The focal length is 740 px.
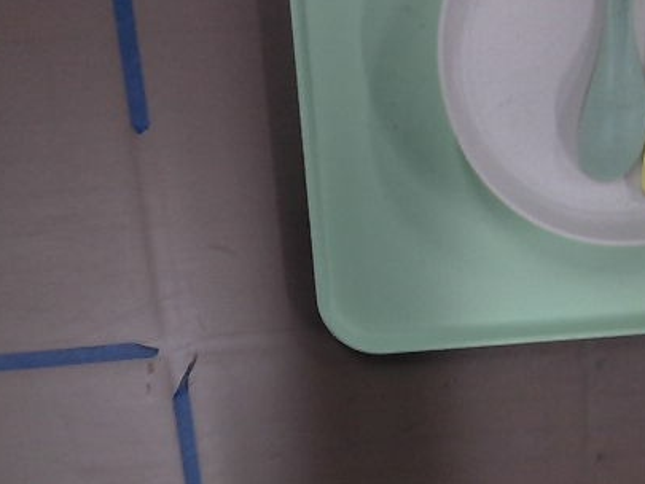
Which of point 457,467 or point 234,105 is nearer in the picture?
point 234,105

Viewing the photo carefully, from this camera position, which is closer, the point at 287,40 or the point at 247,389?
the point at 287,40

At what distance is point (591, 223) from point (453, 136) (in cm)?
9.1

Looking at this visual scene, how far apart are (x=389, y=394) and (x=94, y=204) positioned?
0.646 feet

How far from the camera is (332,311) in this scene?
16.26 inches

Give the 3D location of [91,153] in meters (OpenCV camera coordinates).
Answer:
(-0.124, -0.047, 0.406)

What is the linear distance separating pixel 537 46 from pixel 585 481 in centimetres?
25.4

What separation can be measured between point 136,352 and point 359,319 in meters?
0.129

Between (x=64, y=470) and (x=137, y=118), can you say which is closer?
(x=137, y=118)

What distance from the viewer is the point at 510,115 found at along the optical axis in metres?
0.398

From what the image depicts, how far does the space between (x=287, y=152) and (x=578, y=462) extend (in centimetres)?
25.1

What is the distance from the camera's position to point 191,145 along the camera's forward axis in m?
0.405

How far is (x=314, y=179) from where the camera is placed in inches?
15.78

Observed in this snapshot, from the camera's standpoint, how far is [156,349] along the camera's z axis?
42.1cm

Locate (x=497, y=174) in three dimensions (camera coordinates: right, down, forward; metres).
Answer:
(0.094, -0.036, 0.398)

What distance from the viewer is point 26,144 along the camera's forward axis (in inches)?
15.92

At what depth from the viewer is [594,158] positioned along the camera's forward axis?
1.317 ft

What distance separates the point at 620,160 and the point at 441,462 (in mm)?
200

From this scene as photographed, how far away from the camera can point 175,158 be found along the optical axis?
0.406 m

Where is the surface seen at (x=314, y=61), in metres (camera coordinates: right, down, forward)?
(-0.004, -0.095, 0.397)

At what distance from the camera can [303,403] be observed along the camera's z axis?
42.6 cm
